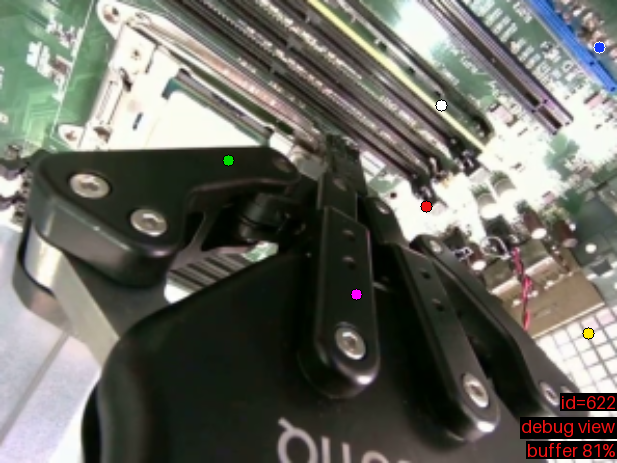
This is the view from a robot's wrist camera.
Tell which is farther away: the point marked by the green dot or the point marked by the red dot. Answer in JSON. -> {"estimate": "point marked by the red dot"}
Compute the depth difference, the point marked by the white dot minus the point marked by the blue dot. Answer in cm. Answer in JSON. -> {"estimate_cm": 3.7}
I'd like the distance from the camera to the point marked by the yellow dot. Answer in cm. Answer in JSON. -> {"estimate_cm": 15.5}
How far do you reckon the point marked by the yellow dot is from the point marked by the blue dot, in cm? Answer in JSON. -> {"estimate_cm": 11.2}
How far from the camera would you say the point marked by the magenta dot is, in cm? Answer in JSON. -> {"estimate_cm": 7.9}
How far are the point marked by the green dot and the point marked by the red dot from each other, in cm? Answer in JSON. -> {"estimate_cm": 8.5}
